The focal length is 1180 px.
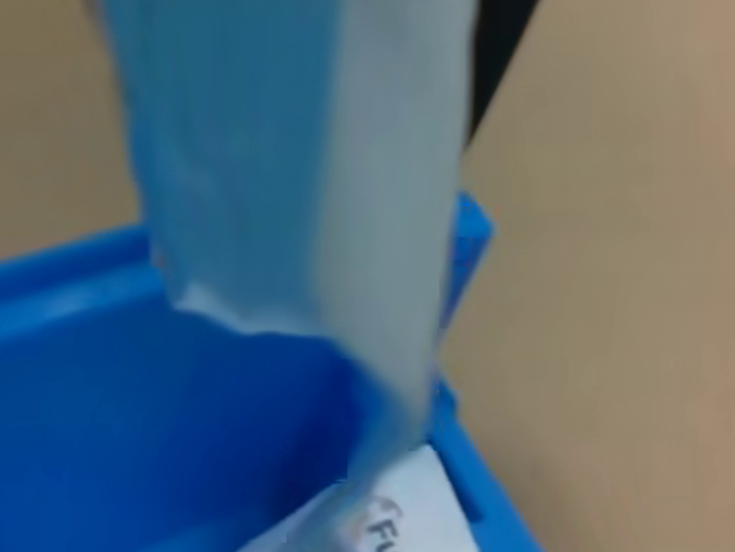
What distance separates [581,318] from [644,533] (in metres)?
0.06

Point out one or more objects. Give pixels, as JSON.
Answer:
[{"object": "white packet", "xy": [287, 73]}]

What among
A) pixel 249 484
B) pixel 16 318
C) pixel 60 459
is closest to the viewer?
pixel 16 318

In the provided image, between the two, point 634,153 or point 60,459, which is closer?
point 60,459

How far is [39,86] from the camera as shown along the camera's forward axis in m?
0.39

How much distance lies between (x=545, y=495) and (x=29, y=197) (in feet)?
0.60

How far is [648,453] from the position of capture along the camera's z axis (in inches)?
13.08

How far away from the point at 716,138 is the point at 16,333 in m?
0.26

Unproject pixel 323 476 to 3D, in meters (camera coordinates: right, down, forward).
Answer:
(-0.011, 0.051, 0.303)

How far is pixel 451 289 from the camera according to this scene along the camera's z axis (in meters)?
0.26

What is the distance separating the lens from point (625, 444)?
1.095ft

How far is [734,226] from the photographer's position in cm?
37.0

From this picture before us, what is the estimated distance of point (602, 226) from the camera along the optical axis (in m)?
0.37

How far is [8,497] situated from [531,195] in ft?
0.64

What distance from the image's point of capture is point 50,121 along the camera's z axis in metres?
0.39

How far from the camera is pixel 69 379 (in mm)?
216

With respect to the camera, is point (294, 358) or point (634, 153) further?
point (634, 153)

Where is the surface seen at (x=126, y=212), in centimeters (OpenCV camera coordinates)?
(-7.6, -2.0, 36.9)
